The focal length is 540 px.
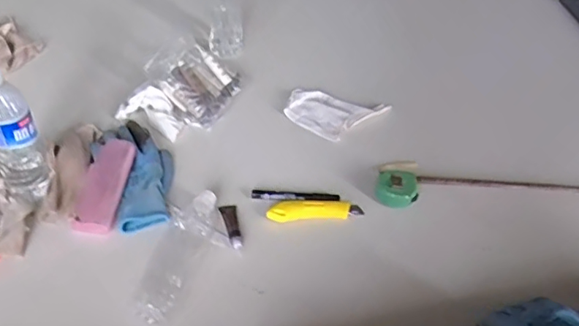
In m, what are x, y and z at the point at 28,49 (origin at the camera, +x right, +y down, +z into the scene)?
(-0.512, -0.222, 1.091)

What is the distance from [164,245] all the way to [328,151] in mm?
377

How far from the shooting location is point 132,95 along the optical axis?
1005 mm

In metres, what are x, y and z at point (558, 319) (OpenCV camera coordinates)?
(0.306, 0.178, 0.602)

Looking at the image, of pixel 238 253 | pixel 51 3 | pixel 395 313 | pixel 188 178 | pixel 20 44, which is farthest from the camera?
pixel 51 3

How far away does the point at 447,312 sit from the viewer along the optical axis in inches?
27.30

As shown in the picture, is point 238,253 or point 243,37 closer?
point 238,253

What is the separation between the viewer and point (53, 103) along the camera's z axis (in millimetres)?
932

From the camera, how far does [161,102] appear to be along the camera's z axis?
996mm

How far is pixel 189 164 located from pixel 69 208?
8.10 inches

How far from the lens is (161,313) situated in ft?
2.233

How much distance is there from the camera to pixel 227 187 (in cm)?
90.4

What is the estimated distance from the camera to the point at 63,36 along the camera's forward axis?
1160mm

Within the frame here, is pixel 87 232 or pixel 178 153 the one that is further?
pixel 178 153

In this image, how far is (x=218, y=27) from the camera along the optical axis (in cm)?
114.6

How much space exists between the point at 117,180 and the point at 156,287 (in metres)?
0.210

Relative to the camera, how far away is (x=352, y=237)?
0.816m

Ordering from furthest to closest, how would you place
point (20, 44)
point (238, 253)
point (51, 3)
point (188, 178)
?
point (51, 3) > point (20, 44) > point (188, 178) > point (238, 253)

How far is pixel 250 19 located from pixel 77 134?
447mm

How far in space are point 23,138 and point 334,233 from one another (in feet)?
1.510

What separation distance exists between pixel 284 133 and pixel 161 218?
31.0 cm

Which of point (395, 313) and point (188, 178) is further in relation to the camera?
point (188, 178)

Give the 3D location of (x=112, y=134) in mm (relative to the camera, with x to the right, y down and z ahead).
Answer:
(-296, -47, 927)
